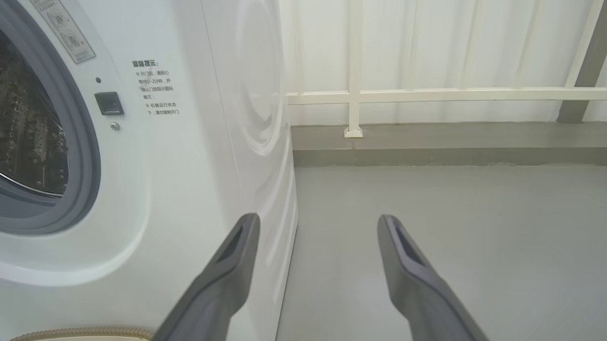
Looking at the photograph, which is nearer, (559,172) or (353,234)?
(353,234)

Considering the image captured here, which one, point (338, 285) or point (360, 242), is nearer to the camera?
point (338, 285)

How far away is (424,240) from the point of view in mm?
757

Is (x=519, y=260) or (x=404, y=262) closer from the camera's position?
(x=404, y=262)

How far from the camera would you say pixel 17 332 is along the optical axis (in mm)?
490

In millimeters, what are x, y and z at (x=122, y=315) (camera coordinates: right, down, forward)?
(-270, 215, 426)

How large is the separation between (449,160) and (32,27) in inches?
44.39

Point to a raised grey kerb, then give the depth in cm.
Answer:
(468,145), 108.1 cm

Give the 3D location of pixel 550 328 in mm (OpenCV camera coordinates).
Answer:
(464, 296, 514)

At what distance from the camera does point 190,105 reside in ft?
0.88

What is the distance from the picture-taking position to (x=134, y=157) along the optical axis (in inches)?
12.51

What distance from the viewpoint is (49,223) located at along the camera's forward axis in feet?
1.24

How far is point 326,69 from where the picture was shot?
1.18m

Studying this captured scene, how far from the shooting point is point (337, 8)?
108.9 centimetres

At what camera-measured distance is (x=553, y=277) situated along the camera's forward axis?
2.024ft

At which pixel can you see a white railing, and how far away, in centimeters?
[468,95], 112.0 centimeters

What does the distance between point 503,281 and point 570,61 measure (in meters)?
0.91

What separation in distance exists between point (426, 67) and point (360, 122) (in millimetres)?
336

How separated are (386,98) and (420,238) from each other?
1.953 feet
